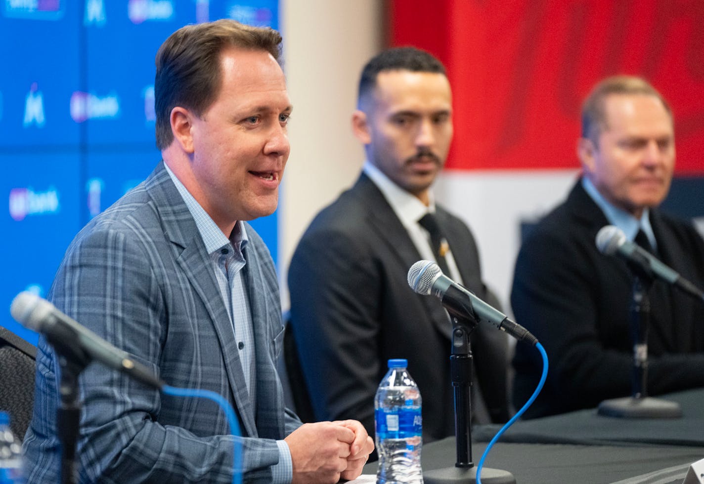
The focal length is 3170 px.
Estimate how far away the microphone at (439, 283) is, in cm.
440.9
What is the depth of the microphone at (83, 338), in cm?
404.9
